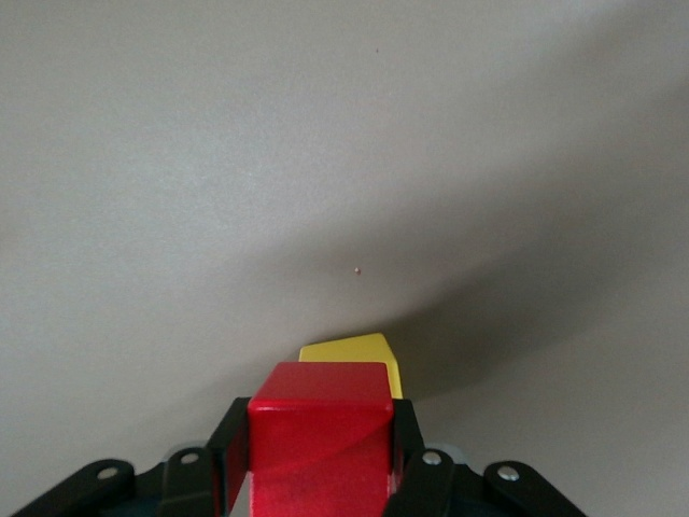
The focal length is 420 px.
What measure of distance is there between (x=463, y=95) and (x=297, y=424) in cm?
19.7

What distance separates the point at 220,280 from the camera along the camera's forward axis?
0.241 m

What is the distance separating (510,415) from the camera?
264 millimetres

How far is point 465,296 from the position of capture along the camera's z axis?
0.252 meters

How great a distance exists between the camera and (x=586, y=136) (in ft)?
0.803

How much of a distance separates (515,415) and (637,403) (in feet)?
0.272

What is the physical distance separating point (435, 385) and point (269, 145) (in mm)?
174

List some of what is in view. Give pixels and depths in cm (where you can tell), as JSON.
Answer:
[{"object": "yellow cube", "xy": [355, 355]}, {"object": "red block", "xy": [320, 437], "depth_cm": 13.9}]

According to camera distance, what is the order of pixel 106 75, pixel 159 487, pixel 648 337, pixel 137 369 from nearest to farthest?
pixel 159 487, pixel 106 75, pixel 137 369, pixel 648 337

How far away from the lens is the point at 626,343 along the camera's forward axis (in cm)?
26.4

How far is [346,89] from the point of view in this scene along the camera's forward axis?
0.232 m

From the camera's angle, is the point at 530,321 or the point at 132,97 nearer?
the point at 132,97

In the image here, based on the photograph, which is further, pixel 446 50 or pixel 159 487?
pixel 446 50

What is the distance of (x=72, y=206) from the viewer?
0.230 metres

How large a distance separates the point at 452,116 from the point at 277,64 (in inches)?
4.04

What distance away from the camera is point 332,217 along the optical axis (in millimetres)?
241

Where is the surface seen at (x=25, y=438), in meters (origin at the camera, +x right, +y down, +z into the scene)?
(-0.190, 0.104, 0.244)

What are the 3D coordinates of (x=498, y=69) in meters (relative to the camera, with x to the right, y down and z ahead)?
(0.086, -0.110, 0.236)
